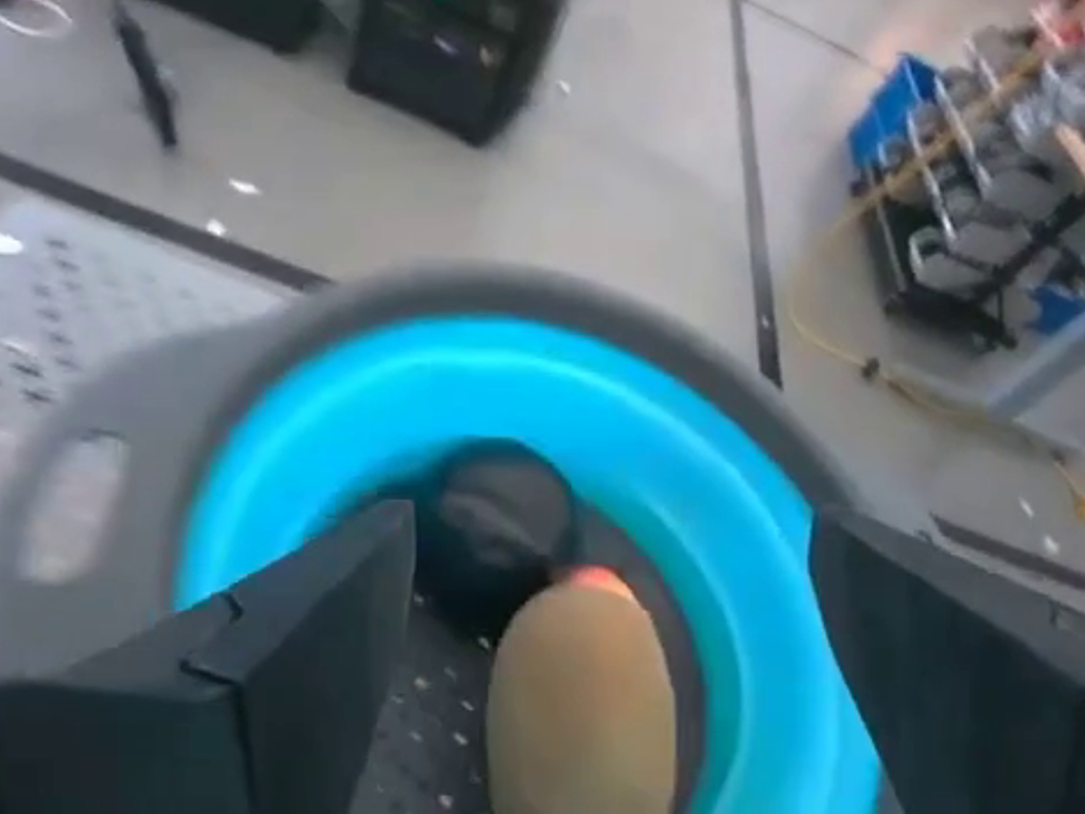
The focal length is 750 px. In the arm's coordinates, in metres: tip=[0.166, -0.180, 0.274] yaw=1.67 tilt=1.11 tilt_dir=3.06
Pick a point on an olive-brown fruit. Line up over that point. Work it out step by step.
Olive-brown fruit: pixel (579, 662)
Going straight down, the gripper lands at: (418, 779)
Offset right in the picture ≈ 0.031 m
Offset up in the picture ≈ 0.021 m
Picture right, in the arm's axes = (cos(yaw), sin(yaw)) = (cos(1.67), sin(1.67)) = (-0.099, 0.995)
Picture up, in the arm's axes = (-sin(yaw), cos(yaw)) = (-0.995, -0.099)
Move = offset right * picture right + offset up * picture up = 0.031 * (-0.099, 0.995) + 0.021 * (-0.995, -0.099) = (-0.024, 0.029) m
New position = tip + move = (0.166, -0.180) + (-0.024, 0.029) = (0.142, -0.151) m
Distance to move = sqrt((-0.024)^2 + 0.029^2) = 0.038 m
Lined up already (within 0.02 m)? 0.038 >= 0.02, so no
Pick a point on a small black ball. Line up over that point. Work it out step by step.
Small black ball: pixel (498, 514)
Going straight down, the gripper lands at: (418, 779)
Offset right in the picture ≈ 0.009 m
Offset up in the picture ≈ 0.067 m
Picture right, in the arm's axes = (cos(yaw), sin(yaw)) = (cos(1.67), sin(1.67)) = (-0.099, 0.995)
Picture up, in the arm's axes = (-sin(yaw), cos(yaw)) = (-0.995, -0.099)
Move = offset right * picture right + offset up * picture up = 0.009 * (-0.099, 0.995) + 0.067 * (-0.995, -0.099) = (-0.068, 0.002) m
New position = tip + move = (0.166, -0.180) + (-0.068, 0.002) = (0.098, -0.178) m
Distance to move = sqrt((-0.068)^2 + 0.002^2) = 0.068 m
Lined up already (within 0.02 m)? 0.068 >= 0.02, so no
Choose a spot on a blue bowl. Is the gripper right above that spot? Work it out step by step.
Blue bowl: pixel (517, 422)
Going straight down, the gripper lands at: (418, 779)
Offset right in the picture ≈ 0.011 m
Offset up in the picture ≈ 0.100 m
Picture right, in the arm's axes = (cos(yaw), sin(yaw)) = (cos(1.67), sin(1.67)) = (-0.099, 0.995)
Picture up, in the arm's axes = (-sin(yaw), cos(yaw)) = (-0.995, -0.099)
Move = offset right * picture right + offset up * picture up = 0.011 * (-0.099, 0.995) + 0.100 * (-0.995, -0.099) = (-0.101, 0.001) m
New position = tip + move = (0.166, -0.180) + (-0.101, 0.001) = (0.065, -0.179) m
Distance to move = sqrt((-0.101)^2 + 0.001^2) = 0.101 m
Lined up (within 0.02 m)? 0.101 >= 0.02, so no
